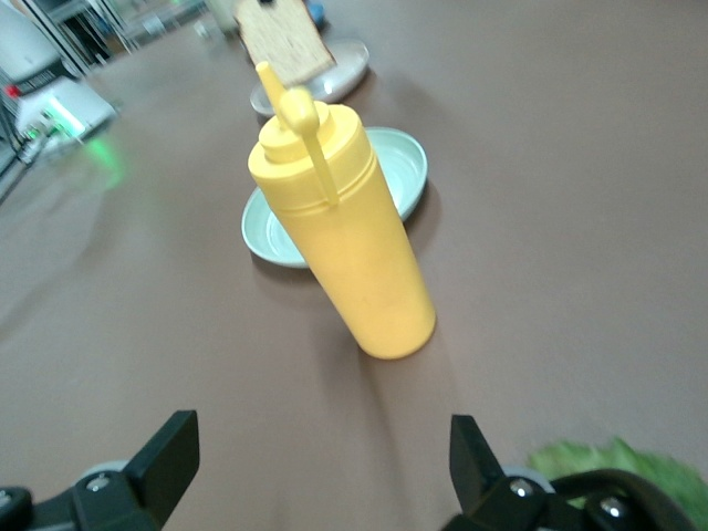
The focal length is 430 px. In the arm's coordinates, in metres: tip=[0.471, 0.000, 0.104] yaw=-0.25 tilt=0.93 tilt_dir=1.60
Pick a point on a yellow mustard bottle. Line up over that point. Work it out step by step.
Yellow mustard bottle: pixel (374, 264)
Spot straight below the gripper: (407, 500)
Gap right in the image ≈ 0.017 m (measured parallel to the ground, though from here the point appears left of the landing spot)
Gap up in the image ≈ 0.096 m
Image right, in the arm's axes = (cos(yaw), sin(yaw)) = (cos(-0.25), sin(-0.25)) = (0.969, -0.247)
Image up, in the arm's axes = (-sin(yaw), cos(yaw)) = (0.247, 0.969)
Move = gap right × image right + gap up × image up = 0.017 × (0.969, -0.247) + 0.096 × (0.247, 0.969) = (0.040, 0.089) m
Target = tip + move = (0.471, 0.000) + (0.040, 0.089) = (0.511, 0.089) m
Distance to move = √(0.040² + 0.089²) = 0.098 m
Lined up before the move (within 0.02 m)? 0.098 ≥ 0.02, so no
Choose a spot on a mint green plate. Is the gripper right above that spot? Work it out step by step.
Mint green plate: pixel (399, 152)
Spot straight below the gripper: (407, 500)
Gap right in the image ≈ 0.028 m
Gap up in the image ≈ 0.329 m
Image right, in the arm's axes = (cos(yaw), sin(yaw)) = (cos(-0.25), sin(-0.25)) = (0.969, -0.247)
Image up, in the arm's axes = (-sin(yaw), cos(yaw)) = (0.247, 0.969)
Move = gap right × image right + gap up × image up = 0.028 × (0.969, -0.247) + 0.329 × (0.247, 0.969) = (0.108, 0.312) m
Target = tip + move = (0.471, 0.000) + (0.108, 0.312) = (0.579, 0.312) m
Distance to move = √(0.108² + 0.312²) = 0.330 m
Lined up (within 0.02 m)? 0.330 ≥ 0.02, so no
